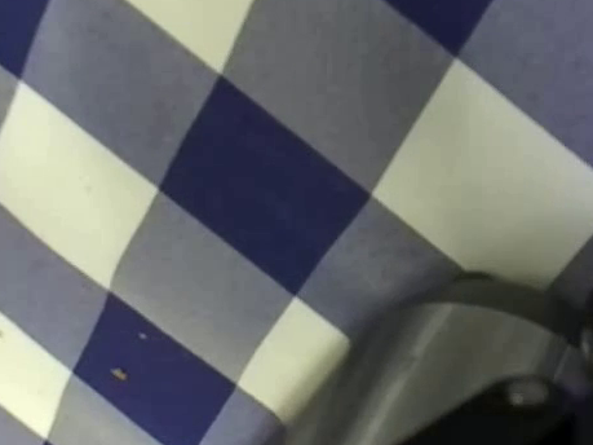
viewer distance to point (282, 286):
24.7 centimeters
measured depth of point (290, 193):
23.1 centimeters
depth reading for point (252, 276):
25.1 centimeters
Euclidean point (247, 339)–point (282, 286):
2.4 centimeters
